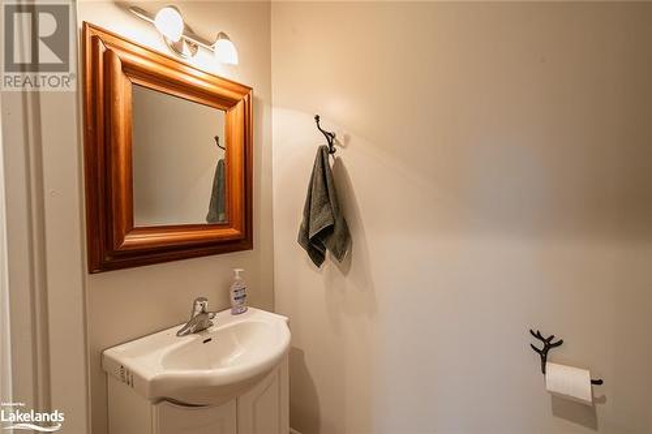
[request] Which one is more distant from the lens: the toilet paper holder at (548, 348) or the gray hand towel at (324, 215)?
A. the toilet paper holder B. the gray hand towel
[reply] B
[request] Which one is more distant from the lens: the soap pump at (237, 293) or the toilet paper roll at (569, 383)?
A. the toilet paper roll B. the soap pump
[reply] B
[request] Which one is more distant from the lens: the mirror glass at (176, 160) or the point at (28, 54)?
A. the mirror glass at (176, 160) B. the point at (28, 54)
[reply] A
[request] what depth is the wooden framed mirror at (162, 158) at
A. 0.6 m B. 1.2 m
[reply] B
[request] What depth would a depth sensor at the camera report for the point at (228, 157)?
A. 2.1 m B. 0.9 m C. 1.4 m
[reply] C
